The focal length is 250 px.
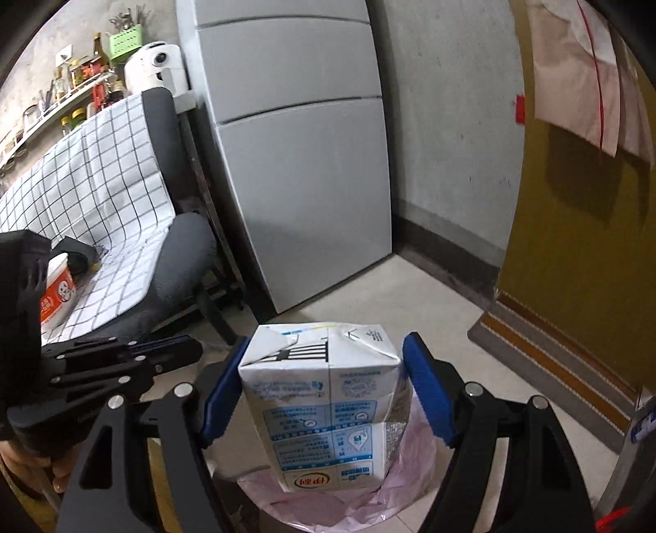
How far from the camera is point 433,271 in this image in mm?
892

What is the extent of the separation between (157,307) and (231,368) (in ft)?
0.666

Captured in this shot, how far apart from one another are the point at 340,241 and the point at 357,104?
1.413ft

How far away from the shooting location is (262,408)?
9.4cm

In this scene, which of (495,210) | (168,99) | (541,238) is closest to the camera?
(168,99)

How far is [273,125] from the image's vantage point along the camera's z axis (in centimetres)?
51.2

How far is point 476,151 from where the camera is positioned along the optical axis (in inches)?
21.91

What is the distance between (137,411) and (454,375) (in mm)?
116

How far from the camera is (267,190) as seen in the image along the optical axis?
590mm

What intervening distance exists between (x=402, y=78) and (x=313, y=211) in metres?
0.542

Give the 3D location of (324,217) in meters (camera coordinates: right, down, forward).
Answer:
(-0.010, -0.172, 0.725)

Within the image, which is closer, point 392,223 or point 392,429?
point 392,429

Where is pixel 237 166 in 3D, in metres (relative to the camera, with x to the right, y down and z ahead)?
(-0.208, -0.255, 0.518)

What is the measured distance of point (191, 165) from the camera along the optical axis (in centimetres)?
56.4

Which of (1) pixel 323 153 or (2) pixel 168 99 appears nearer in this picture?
(2) pixel 168 99

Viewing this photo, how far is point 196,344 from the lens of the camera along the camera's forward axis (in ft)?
0.523

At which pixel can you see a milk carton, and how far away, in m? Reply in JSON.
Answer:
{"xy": [324, 410], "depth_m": 0.096}

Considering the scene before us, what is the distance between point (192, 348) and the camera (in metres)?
0.156
